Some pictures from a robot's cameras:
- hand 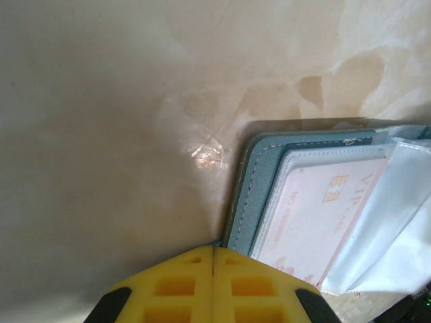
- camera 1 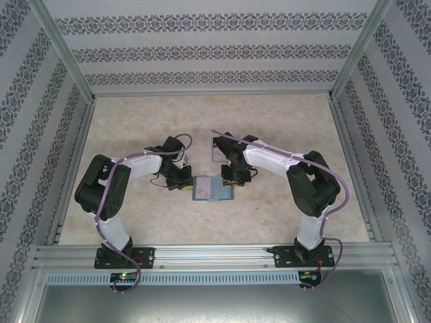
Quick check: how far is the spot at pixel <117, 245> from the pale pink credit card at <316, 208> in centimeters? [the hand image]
I'd say 7 cm.
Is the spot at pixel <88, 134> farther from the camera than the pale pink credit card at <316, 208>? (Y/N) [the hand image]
N.
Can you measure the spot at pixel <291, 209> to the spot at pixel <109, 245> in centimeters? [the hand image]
6 cm or so.
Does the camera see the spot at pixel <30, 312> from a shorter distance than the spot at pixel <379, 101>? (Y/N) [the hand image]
Y.
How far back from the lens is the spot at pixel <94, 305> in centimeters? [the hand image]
I'd say 8 cm.
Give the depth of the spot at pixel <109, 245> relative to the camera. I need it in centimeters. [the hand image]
7 cm.
